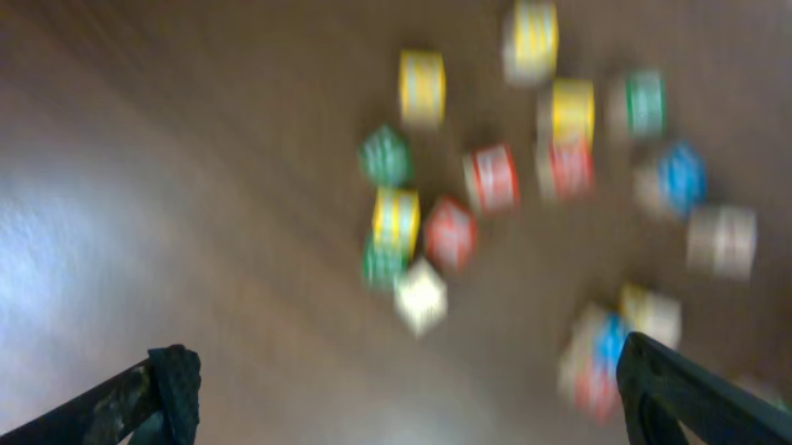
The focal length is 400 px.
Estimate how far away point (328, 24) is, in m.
0.32
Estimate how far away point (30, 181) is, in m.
0.31
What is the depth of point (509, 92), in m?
0.33
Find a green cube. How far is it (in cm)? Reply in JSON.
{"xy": [386, 160], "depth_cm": 29.4}
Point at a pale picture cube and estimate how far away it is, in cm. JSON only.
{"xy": [722, 230], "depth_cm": 31.0}
